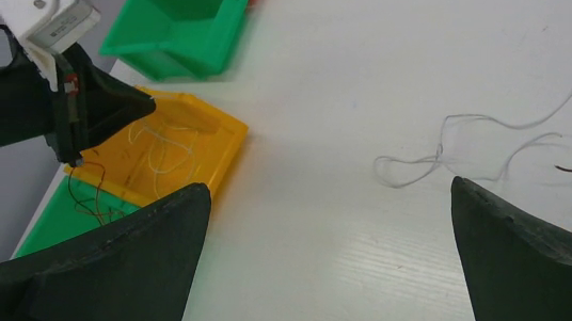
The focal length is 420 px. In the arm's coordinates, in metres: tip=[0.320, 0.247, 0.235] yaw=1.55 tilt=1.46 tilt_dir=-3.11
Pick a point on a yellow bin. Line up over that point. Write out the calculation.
Yellow bin: at (161, 149)
Where the gripper would land: (467, 299)
Offset right in the image ~ -0.345 m
Offset up in the image ~ 0.211 m
Image right, in the arm's axes = (cos(yaw), sin(yaw)) = (cos(1.55), sin(1.55)) = (0.021, 1.000)
Image up, in the arm's axes = (-sin(yaw), cos(yaw)) = (-1.000, 0.021)
Move = offset right * image right + offset up * image up = -0.345 * (0.021, 1.000) + 0.211 * (-1.000, 0.021) = (-0.218, -0.341) m
Goal = tip + move = (0.320, 0.247) + (-0.218, -0.341) = (0.102, -0.094) m
Distance to move = sqrt((-0.218)**2 + (-0.341)**2) = 0.405 m
Lined up before the move (within 0.02 m)? 0.405 >= 0.02, so no
